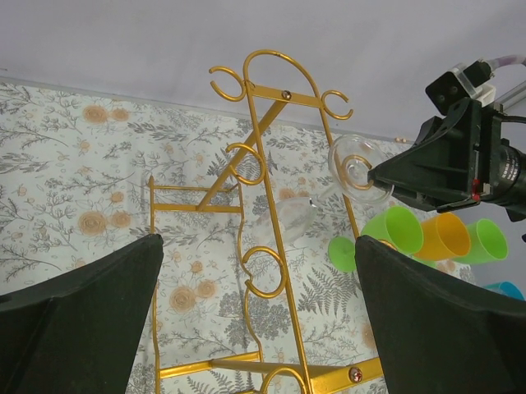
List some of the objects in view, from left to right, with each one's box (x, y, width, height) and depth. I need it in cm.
gold metal wine rack: [149, 50, 234, 344]; 68.8 cm
green plastic cup: [328, 236, 29, 37]; 66.3 cm
green plastic cup: [362, 206, 61, 48]; 57.0 cm
orange plastic cup: [414, 213, 57, 48]; 61.7 cm
green plastic cup: [454, 218, 55, 46]; 64.8 cm

